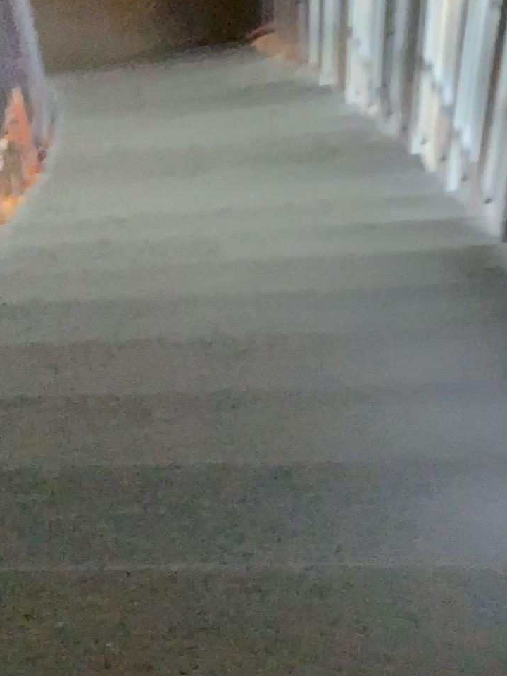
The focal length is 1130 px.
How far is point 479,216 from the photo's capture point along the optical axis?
3.62m

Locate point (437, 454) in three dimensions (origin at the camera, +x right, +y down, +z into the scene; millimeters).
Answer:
(332, 209, 2032)

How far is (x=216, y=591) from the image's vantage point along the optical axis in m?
1.59

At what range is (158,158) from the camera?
4788 millimetres

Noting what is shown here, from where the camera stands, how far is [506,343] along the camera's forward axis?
2.55 m

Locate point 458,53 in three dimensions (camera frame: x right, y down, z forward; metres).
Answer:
(0.76, -1.05, 4.09)

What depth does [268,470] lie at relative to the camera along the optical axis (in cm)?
199

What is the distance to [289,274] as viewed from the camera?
3.17 metres

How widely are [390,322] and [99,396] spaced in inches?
30.7

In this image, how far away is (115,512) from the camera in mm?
1863

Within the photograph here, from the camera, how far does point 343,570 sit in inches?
64.0

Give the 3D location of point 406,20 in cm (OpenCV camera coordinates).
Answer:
(62, -128, 450)

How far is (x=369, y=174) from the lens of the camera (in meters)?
4.39
